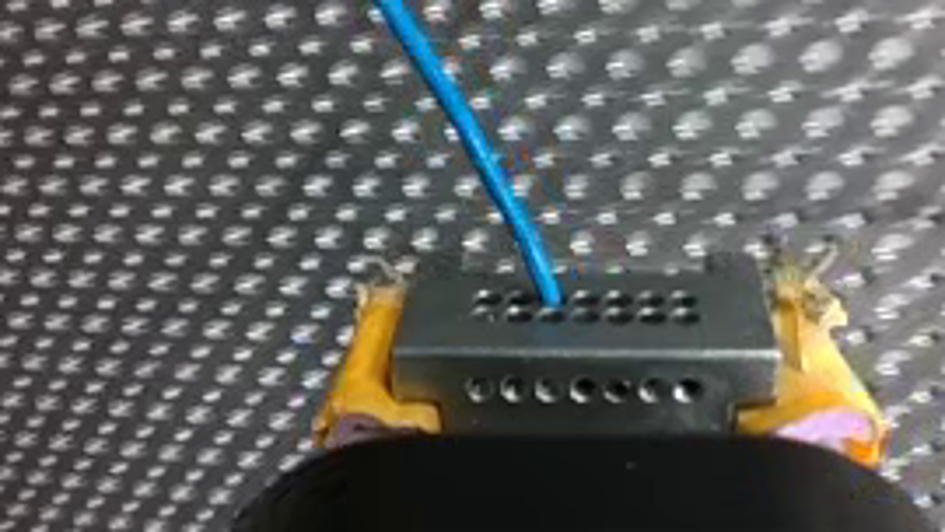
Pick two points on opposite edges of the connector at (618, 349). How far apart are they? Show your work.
Actual span ≈ 4.4 cm
Edges: (390, 364), (774, 339)
Span in the image = √((774 − 390)² + (364 − 339)²) = 385 px
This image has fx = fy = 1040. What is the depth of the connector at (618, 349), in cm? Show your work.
Depth = focal length × actual span / span in the image = 1040 × 4.4 / 385 = 11.9 cm
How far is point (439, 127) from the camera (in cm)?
35.9
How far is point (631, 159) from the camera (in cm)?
34.3
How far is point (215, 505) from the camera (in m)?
0.462
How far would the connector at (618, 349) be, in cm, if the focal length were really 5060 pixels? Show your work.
Depth = focal length × actual span / span in the image = 5060 × 4.4 / 385 = 57.8 cm
